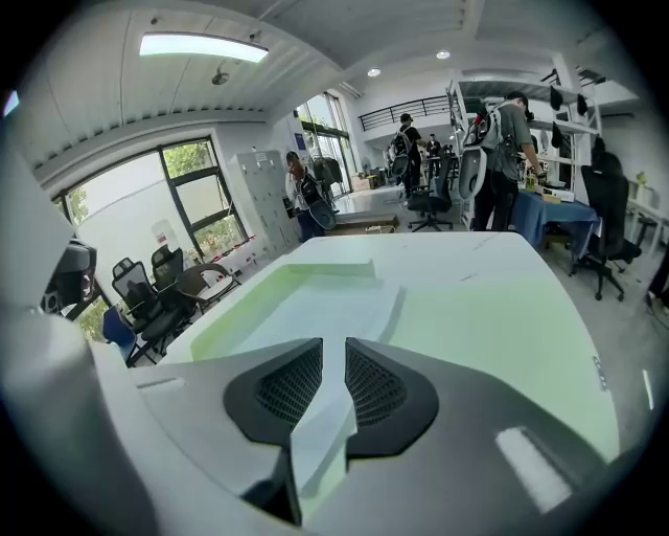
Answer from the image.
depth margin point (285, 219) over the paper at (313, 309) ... 8 ft
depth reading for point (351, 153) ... 17 ft
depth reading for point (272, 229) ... 9 ft
